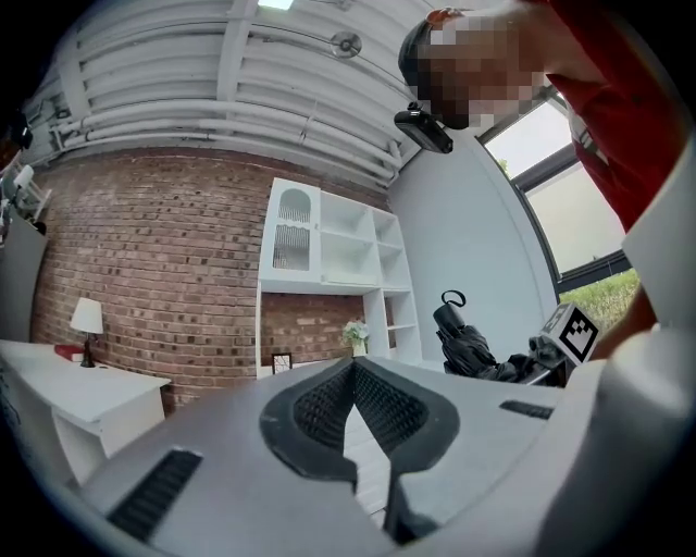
Relative to the camera, the spot at pixel x=447, y=185 is deeper than the spot at pixel x=273, y=219 by 0.4 meters.
Of the two, the spot at pixel x=355, y=422 and the spot at pixel x=309, y=181, the one nearest the camera is the spot at pixel x=355, y=422.
In camera coordinates, the spot at pixel x=372, y=153 has a depth of 1.3 meters.
